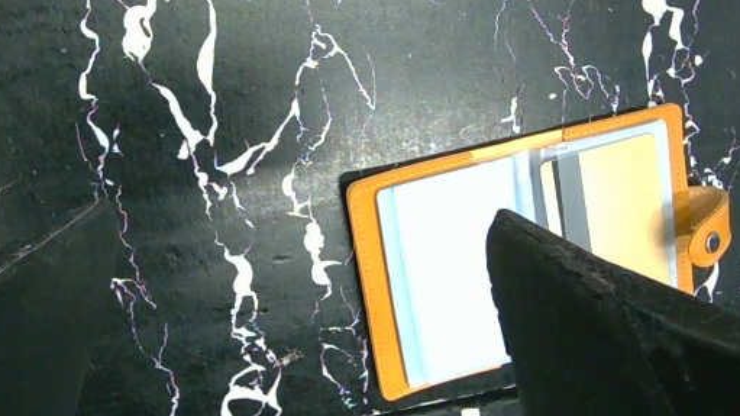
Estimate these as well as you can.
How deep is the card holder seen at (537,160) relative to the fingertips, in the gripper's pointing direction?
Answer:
3.4 inches.
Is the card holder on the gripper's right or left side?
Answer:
Right.
